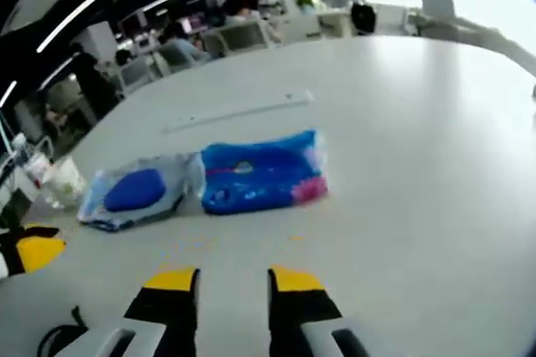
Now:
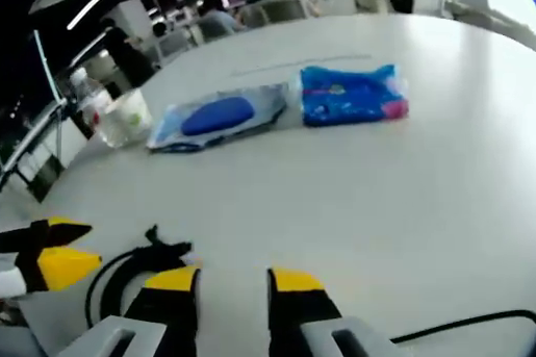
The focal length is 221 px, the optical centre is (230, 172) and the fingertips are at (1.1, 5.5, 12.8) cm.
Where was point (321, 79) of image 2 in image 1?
[224, 157]
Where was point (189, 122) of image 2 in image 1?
[111, 195]
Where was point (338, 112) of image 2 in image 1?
[240, 199]
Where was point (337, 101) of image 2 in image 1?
[242, 183]
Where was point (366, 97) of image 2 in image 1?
[277, 176]
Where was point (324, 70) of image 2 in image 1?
[229, 145]
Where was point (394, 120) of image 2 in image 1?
[309, 203]
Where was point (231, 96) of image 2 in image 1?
[149, 166]
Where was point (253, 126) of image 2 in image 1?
[156, 212]
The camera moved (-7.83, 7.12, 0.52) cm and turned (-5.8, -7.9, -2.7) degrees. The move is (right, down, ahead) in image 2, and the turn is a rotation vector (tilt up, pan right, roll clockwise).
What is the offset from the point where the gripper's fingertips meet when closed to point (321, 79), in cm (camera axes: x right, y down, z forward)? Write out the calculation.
Match in image 1: (224, 157)
Lens distortion: too large to triangulate
Depth ≈ 23.1 cm
Right of the camera ≈ 10.9 cm
Down from the camera ≈ -11.1 cm
Offset = (right, down, depth) - fingertips = (10.9, -11.1, 23.1) - (1.1, 5.5, 12.8) = (9.8, -16.6, 10.3) cm
Between the fingers? no
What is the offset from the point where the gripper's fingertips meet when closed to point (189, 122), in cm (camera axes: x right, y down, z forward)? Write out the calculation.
Match in image 1: (111, 195)
Lens distortion: too large to triangulate
Depth ≈ 31.5 cm
Right of the camera ≈ -5.9 cm
Down from the camera ≈ -7.4 cm
Offset = (right, down, depth) - fingertips = (-5.9, -7.4, 31.5) - (1.1, 5.5, 12.8) = (-7.0, -12.9, 18.7) cm
Between the fingers? no
